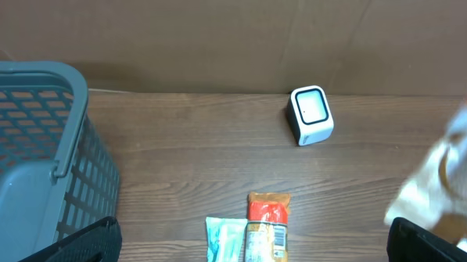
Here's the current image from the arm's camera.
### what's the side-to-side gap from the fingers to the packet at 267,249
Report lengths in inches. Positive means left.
-1

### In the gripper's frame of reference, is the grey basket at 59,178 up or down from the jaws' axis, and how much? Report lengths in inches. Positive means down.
4

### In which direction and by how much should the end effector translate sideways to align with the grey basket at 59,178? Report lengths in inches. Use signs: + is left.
9

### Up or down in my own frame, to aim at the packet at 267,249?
down

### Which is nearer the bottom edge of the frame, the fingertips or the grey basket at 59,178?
The fingertips

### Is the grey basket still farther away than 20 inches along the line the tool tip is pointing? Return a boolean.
False

